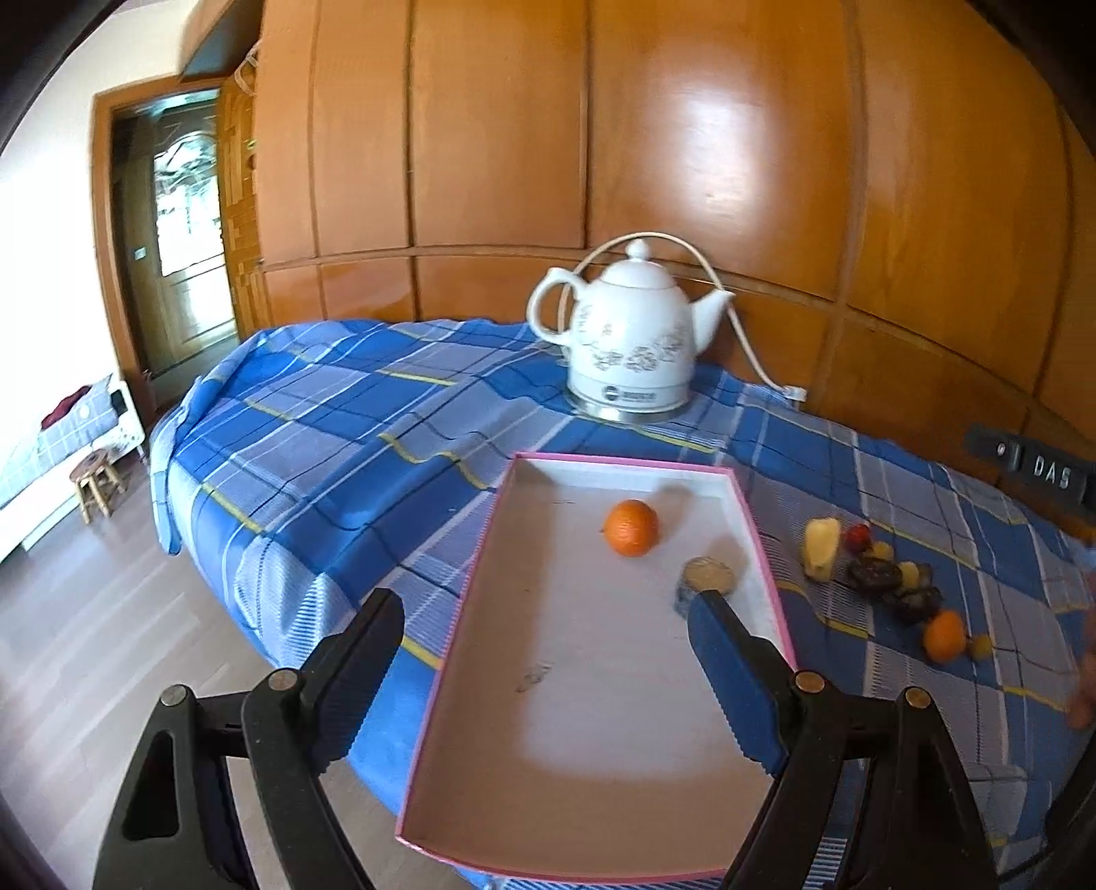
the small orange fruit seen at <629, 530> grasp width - 3.8 cm.
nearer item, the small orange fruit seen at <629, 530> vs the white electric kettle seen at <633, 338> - The small orange fruit.
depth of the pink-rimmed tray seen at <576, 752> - 18.0 cm.
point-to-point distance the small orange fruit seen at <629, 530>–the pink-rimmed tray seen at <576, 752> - 14.6 cm.
